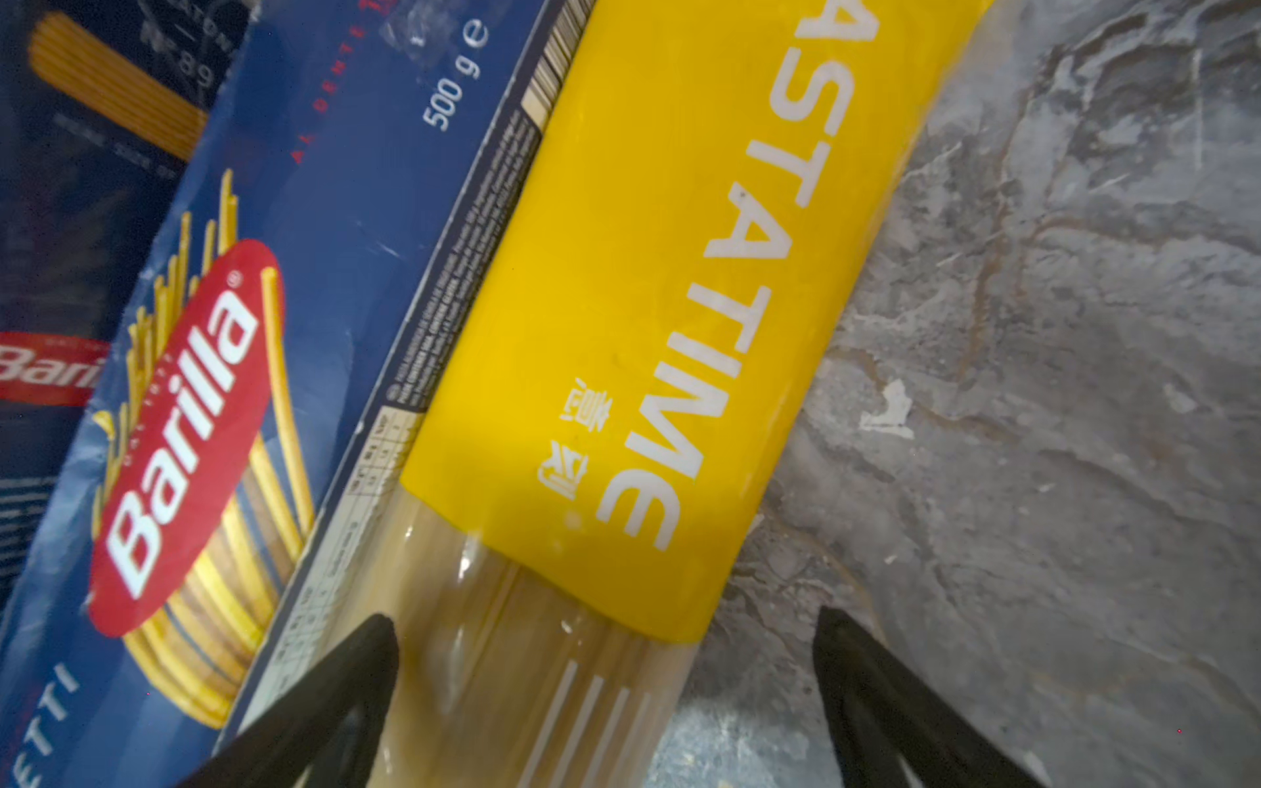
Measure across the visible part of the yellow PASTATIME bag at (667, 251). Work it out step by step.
Actual span ≈ 7.3 cm
Opposite edges: (526, 187), (833, 326)
Apparent span = √((833 − 526)² + (326 − 187)²) = 337 px
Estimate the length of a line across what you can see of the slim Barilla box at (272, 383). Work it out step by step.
Actual span ≈ 7.4 cm
Opposite edges: (122, 318), (408, 442)
Apparent span = √((408 − 122)² + (442 − 318)²) = 312 px
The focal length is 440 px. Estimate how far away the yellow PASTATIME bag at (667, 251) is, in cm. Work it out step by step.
Depth = focal length × actual span ÷ apparent span = 440 × 7.3 ÷ 337 = 9.5 cm
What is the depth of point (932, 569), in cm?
10.6
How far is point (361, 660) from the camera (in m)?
0.084
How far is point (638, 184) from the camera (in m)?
0.092
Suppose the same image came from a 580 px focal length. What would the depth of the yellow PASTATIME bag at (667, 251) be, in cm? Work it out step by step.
Depth = focal length × actual span ÷ apparent span = 580 × 7.3 ÷ 337 = 12.6 cm
